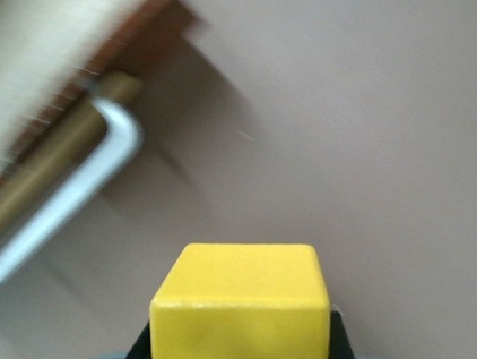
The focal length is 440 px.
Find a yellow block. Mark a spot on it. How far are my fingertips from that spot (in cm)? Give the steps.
Where the fingertips would meet: at (250, 334), depth ≈ 16.4 cm
Yellow block: at (240, 312), depth ≈ 12.4 cm
Forward = object depth - fingertip depth = 12.4 - 16.4 = -4.0 cm
Right of the fingertips ≈ 0.0 cm
Down from the fingertips ≈ -2.1 cm
Straight-line distance = √(forward² + right² + down²) = √((-4.0)² + 0.0² + (-2.1)²) = 4.5 cm
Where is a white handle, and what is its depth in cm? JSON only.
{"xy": [120, 144], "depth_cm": 27.5}
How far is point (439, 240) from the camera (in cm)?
41.1
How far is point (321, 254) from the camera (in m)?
0.423
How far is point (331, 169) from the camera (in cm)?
41.9
